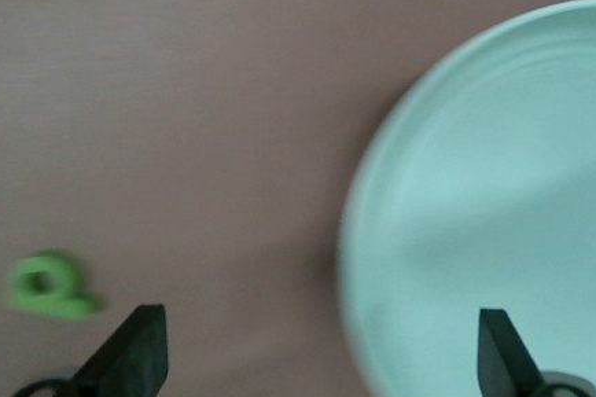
- Aligning with the green plate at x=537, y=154. Lateral correction? Vertical correction? Reply in plain English.
- 3.3 in right and 1.7 in up in the end effector's frame.
- Is the green plate beyond where the jaws end up after a 3.5 in advance along their pointing direction? Yes or no?
- no
